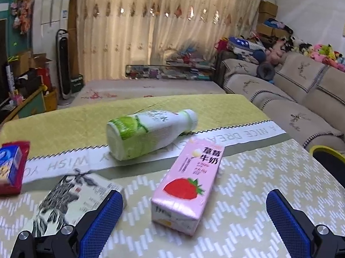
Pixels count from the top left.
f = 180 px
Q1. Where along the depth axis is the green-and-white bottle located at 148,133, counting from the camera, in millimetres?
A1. 232 mm, roughly.

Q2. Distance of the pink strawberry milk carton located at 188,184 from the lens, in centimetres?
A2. 17.8 cm, roughly.

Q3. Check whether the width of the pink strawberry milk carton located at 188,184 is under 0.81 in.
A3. No.

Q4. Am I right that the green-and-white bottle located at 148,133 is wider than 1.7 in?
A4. Yes.

